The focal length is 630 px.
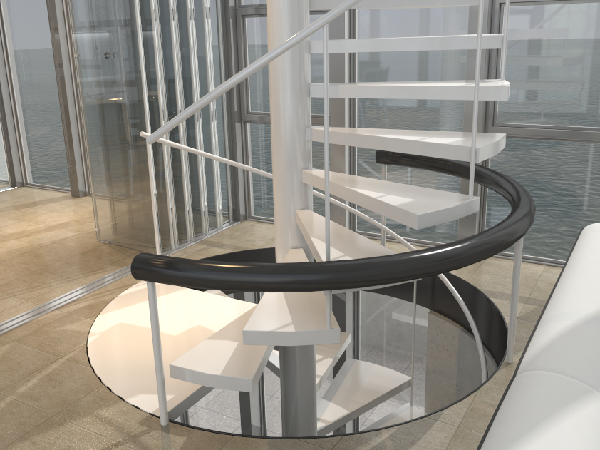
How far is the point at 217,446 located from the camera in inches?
91.5

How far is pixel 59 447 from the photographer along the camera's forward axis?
2328 millimetres

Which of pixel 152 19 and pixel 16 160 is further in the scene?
pixel 16 160

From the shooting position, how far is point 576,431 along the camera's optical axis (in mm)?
1234

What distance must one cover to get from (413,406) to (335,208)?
145 cm

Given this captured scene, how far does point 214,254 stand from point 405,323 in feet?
4.97

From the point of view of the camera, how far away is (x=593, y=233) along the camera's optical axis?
232 cm

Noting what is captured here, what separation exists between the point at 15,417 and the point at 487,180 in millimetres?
2502

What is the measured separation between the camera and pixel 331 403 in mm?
3983

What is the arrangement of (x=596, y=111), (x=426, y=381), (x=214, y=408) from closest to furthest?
(x=596, y=111)
(x=426, y=381)
(x=214, y=408)

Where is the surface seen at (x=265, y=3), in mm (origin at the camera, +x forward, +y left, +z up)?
(4467, 246, 1572)

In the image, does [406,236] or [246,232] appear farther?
[246,232]

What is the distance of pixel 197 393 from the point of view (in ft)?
8.84

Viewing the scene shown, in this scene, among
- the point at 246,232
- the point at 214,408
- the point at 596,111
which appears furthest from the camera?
the point at 214,408

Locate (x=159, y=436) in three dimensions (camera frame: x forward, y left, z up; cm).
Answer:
(239, 53, -80)

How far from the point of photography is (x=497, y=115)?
12.8ft

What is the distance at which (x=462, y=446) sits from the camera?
7.55 feet

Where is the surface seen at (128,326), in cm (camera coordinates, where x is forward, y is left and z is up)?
(327, 89, -53)

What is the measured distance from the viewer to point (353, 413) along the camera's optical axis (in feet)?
12.8

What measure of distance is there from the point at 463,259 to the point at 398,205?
321mm

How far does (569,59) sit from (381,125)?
3.99 feet

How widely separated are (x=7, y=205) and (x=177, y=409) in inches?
151

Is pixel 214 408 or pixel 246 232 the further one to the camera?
pixel 214 408
